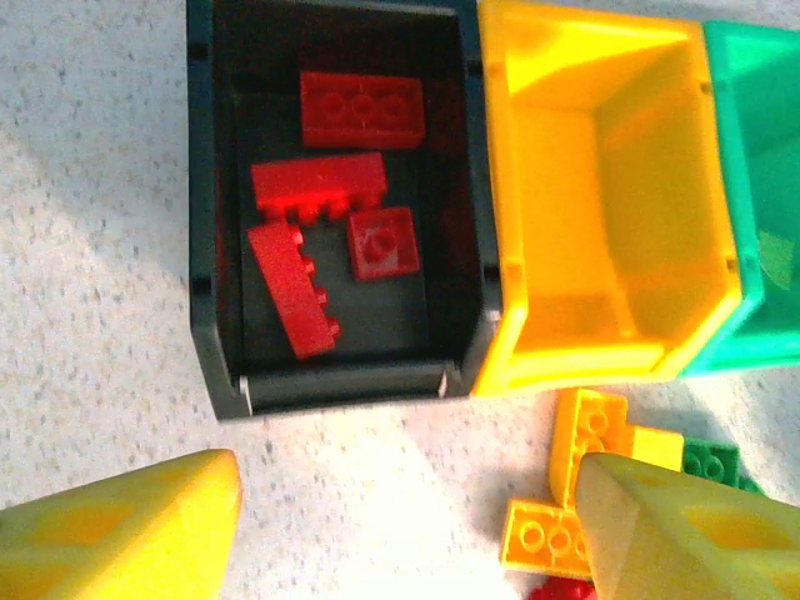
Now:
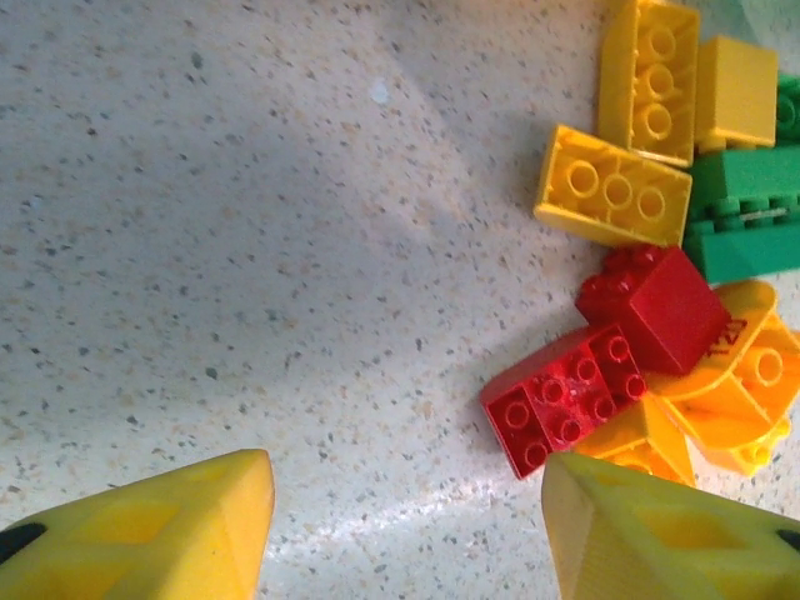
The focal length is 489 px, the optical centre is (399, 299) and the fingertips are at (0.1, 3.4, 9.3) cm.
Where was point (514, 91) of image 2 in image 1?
[488, 445]
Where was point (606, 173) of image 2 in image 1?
[550, 526]
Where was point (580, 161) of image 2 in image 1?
[531, 522]
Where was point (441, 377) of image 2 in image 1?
out of view
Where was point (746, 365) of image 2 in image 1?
out of view
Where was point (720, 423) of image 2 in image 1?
out of view
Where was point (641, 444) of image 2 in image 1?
out of view
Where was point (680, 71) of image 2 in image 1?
[610, 439]
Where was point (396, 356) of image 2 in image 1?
out of view
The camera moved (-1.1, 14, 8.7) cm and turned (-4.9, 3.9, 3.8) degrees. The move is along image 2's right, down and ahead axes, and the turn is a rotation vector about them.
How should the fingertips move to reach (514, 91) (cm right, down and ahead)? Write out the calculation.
In image 1: (488, 445)
Lens distortion: small
Corrected for the turn = (488, 445) rotated by (4.9, -3.9, -3.8) degrees = (460, 394)
Disparity in y = 394 - 91 = 303 px
Pixels from centre = 394 - 299 = 95 px
Depth = (focal length * move down - pixels from centre * move ahead) / disparity = (489 * 14 - 95 * 8.7) / 303 = (6846 - 826.5) / 303 = 6019.5 / 303 = 19.9 cm
Right of the camera = (x - centre x) * depth / focal length = (514 - 399) * 19.9 / 489 = 4.7 cm
Down from the camera = (y - centre y) * depth / focal length = (91 - 299) * 19.9 / 489 = -8.5 cm
Offset = (right, down, depth) - fingertips = (4.7, -8.5, 19.9) - (0.1, 3.4, 9.3) = (4.6, -11.9, 10.6) cm
Would closing now pinch that exact spot? no
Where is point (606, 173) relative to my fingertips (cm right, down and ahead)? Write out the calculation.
In image 1: (550, 526)
Lens distortion: small
Corrected for the turn = (550, 526) rotated by (4.9, -3.9, -3.8) degrees = (522, 465)
Disparity in y = 465 - 173 = 292 px
Pixels from centre = 465 - 299 = 166 px
Depth = (focal length * move down - pixels from centre * move ahead) / disparity = (489 * 14 - 166 * 8.7) / 292 = (6846 - 1444.2) / 292 = 5401.8 / 292 = 18.5 cm
Right of the camera = (x - centre x) * depth / focal length = (606 - 399) * 18.5 / 489 = 7.8 cm
Down from the camera = (y - centre y) * depth / focal length = (173 - 299) * 18.5 / 489 = -4.8 cm
Offset = (right, down, depth) - fingertips = (7.8, -4.8, 18.5) - (0.1, 3.4, 9.3) = (7.7, -8.2, 9.2) cm
Would closing now pinch that exact spot? no
